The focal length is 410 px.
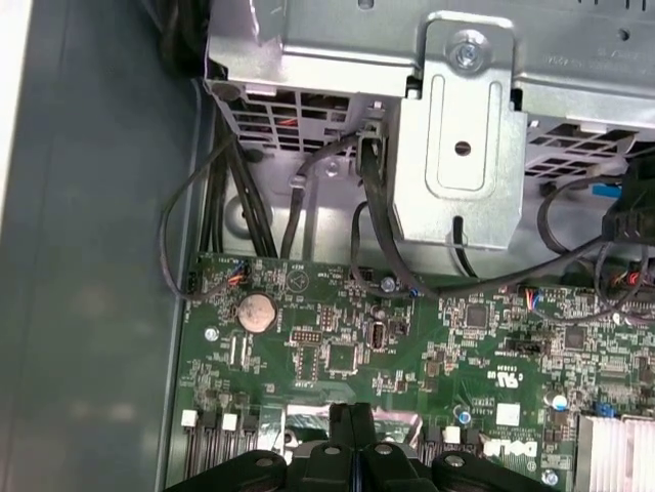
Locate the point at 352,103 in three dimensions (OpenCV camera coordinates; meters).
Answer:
(0.010, -0.059, 0.161)

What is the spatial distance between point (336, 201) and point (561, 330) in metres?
0.150

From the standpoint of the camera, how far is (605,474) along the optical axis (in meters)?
0.219

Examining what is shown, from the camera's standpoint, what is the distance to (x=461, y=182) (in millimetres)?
148

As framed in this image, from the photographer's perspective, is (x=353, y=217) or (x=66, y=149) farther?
(x=353, y=217)

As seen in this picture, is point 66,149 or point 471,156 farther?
point 471,156

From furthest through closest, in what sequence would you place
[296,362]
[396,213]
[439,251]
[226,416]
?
[439,251], [296,362], [226,416], [396,213]

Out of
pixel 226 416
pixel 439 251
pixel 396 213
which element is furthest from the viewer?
pixel 439 251

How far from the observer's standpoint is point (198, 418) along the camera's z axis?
207 millimetres

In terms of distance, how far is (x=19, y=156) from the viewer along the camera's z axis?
0.095 metres

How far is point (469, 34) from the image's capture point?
0.494 ft

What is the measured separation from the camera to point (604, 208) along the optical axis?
9.83 inches

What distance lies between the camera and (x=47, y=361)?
0.112m

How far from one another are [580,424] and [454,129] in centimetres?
18.9

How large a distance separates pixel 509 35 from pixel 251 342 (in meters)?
0.186

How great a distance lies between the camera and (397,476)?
0.299 ft

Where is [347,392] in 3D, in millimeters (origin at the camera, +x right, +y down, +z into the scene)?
(12, 78, 224)

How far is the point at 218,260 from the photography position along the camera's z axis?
0.225 metres

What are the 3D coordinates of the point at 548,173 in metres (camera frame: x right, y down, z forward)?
(0.127, -0.044, 0.230)

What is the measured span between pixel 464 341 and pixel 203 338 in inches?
5.74

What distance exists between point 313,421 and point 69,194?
6.57 inches

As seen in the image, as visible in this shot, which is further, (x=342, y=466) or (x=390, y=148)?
(x=390, y=148)

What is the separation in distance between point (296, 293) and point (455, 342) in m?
0.094
